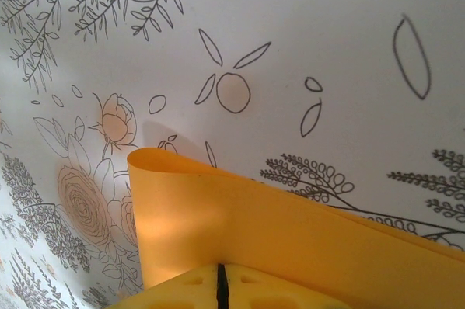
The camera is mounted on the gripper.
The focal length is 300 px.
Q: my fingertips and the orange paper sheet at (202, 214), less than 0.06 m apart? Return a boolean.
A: True
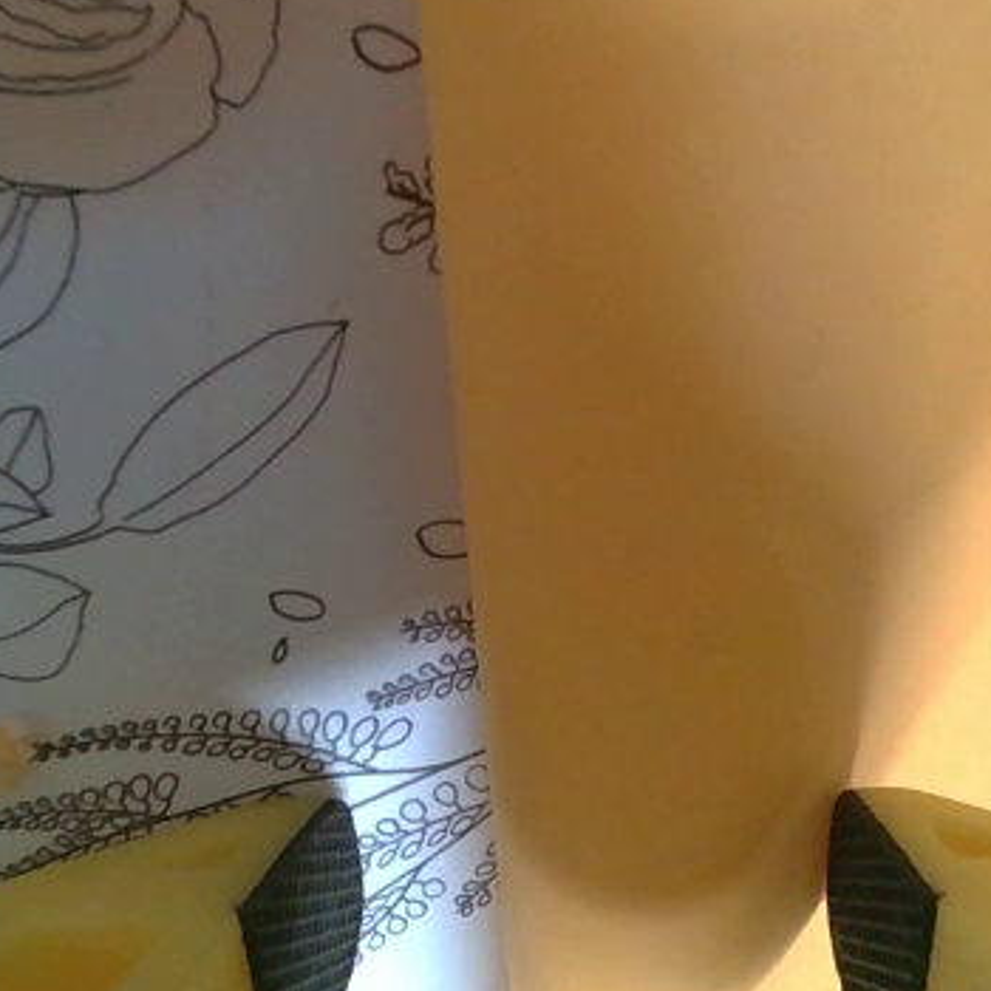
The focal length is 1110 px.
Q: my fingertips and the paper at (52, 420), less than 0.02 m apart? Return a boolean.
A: False
